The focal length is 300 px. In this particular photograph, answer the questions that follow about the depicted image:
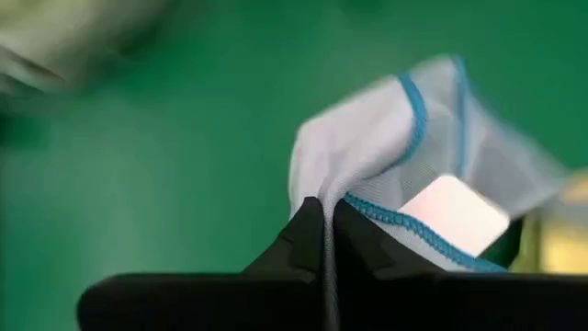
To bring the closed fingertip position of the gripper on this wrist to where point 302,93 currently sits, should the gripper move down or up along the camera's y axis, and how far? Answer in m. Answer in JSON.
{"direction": "up", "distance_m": 0.075}

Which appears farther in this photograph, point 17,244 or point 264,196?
point 17,244

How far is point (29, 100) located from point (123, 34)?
118 millimetres

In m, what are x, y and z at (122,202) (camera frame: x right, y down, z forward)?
(-0.150, 0.034, 0.263)

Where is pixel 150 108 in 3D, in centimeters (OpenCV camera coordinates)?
(-12.9, -5.1, 27.0)

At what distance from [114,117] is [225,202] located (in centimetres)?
14.0

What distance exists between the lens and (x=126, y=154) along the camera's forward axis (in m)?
0.269

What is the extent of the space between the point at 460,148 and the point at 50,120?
0.362 metres

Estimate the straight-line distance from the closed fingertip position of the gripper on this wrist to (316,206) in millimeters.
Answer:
15

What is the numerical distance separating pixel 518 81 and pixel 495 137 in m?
0.056

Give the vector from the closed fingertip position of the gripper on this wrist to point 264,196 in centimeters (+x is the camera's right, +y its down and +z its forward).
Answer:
(-3.3, 0.7, 12.6)

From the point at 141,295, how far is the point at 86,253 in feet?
0.953

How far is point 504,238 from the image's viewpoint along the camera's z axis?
0.187m

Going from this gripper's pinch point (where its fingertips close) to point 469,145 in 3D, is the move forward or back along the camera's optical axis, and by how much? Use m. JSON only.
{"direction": "forward", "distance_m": 0.071}

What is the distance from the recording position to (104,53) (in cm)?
27.9

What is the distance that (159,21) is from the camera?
0.280 meters

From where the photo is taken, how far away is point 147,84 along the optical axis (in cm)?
27.4

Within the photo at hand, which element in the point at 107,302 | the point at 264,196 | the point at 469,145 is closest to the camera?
the point at 107,302

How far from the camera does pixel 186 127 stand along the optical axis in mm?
259

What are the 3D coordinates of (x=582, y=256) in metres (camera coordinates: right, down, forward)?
(0.159, 0.050, 0.161)

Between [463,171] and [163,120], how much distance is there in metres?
0.238

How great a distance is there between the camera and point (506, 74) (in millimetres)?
209

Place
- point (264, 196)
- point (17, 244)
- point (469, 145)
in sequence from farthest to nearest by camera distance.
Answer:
1. point (17, 244)
2. point (264, 196)
3. point (469, 145)

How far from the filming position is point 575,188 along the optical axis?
0.586 feet

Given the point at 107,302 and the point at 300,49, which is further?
the point at 300,49

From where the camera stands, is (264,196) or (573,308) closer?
(573,308)

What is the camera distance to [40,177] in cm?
28.6
